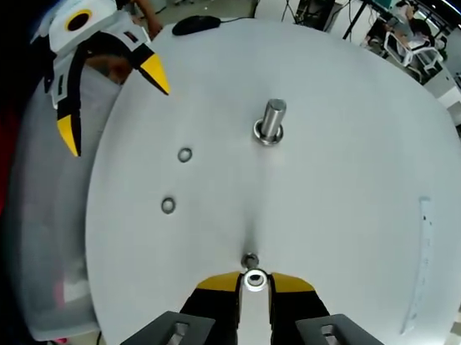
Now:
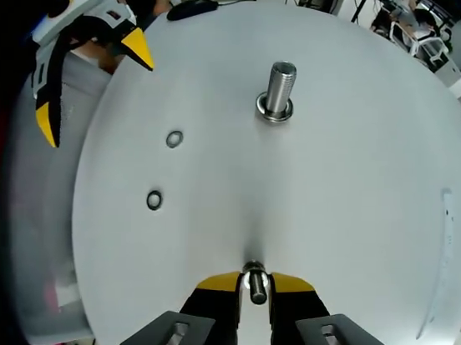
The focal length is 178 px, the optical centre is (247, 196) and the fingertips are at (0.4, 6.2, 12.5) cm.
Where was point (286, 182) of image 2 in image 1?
[277, 194]
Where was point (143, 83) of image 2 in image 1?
[152, 99]
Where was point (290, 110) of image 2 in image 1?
[280, 134]
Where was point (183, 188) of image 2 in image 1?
[192, 197]
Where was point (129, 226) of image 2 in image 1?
[143, 227]
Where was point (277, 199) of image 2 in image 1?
[270, 209]
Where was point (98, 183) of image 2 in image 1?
[113, 188]
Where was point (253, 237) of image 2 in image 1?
[251, 240]
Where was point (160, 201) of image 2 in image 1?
[174, 207]
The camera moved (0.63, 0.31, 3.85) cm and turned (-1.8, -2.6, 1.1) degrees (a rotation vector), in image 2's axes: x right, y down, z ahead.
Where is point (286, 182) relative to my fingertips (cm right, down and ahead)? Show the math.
Match in image 1: (277, 194)
Lens distortion: small
Without the rotation = (277, 194) rotated by (1.8, 2.6, -1.1) degrees = (285, 188)
Parallax in y = 188 - 182 = 6 px, too small to triangulate
Depth by eye ≈ 15.6 cm
Right of the camera = (x - centre x) × depth / focal length = (286 - 247) × 15.6 / 178 = 3.4 cm
Down from the camera = (y - centre y) × depth / focal length = (182 - 196) × 15.6 / 178 = -1.2 cm
From the fingertips = (right, down, depth) - fingertips = (3.4, -1.2, 15.6) - (0.4, 6.2, 12.5) = (3.0, -7.4, 3.1) cm
If I closed now, would that point be between the fingertips? no
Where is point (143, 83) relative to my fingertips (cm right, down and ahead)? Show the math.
Match in image 1: (152, 99)
Lens distortion: too large to triangulate
Depth by eye ≈ 17.3 cm
Right of the camera ≈ -14.0 cm
Down from the camera ≈ -15.3 cm
From the fingertips = (right, down, depth) - fingertips = (-14.0, -15.3, 17.3) - (0.4, 6.2, 12.5) = (-14.4, -21.5, 4.8) cm
If I closed now, would that point be between the fingertips? no
